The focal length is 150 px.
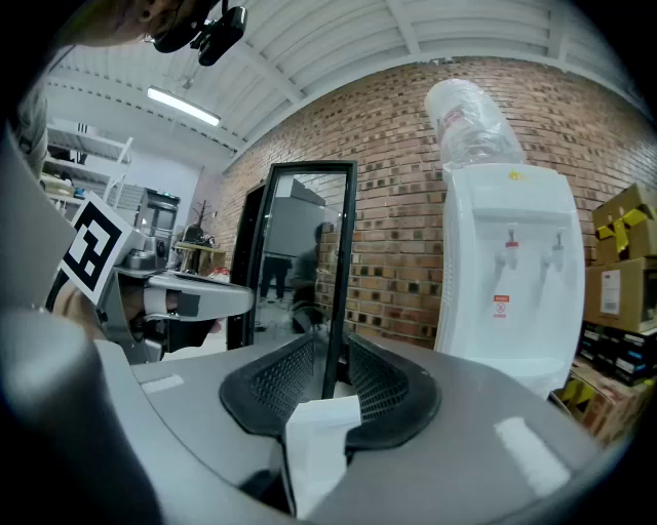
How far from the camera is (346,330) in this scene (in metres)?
0.73

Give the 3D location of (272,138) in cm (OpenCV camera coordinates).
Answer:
(-77.9, -165.1, 172.7)

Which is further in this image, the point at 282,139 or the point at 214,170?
the point at 214,170

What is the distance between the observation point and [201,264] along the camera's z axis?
7.359ft

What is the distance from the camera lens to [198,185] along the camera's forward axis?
8.837 feet

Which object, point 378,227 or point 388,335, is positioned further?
point 378,227

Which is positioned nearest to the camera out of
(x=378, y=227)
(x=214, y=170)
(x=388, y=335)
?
(x=388, y=335)

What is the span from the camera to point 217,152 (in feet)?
9.01

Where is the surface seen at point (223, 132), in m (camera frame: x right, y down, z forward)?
(-2.371, -2.835, 2.454)

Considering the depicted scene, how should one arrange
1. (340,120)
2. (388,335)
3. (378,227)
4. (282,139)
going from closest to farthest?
1. (388,335)
2. (378,227)
3. (340,120)
4. (282,139)

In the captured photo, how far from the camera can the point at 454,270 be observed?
289 mm

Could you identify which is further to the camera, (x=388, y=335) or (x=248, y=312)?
(x=388, y=335)

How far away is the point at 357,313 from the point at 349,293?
110 mm

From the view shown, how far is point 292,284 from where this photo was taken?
0.56 meters

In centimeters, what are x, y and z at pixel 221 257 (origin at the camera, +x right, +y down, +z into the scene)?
(-160.0, -2.5, 201.5)

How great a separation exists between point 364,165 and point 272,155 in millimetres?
1368

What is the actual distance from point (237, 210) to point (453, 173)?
2301 mm

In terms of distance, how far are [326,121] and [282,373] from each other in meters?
1.70

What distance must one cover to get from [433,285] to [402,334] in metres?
0.26

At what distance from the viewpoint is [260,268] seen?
56.4 cm

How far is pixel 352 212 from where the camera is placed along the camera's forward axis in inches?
20.42

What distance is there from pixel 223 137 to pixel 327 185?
12.773 ft

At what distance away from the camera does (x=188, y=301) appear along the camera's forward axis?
0.10 meters
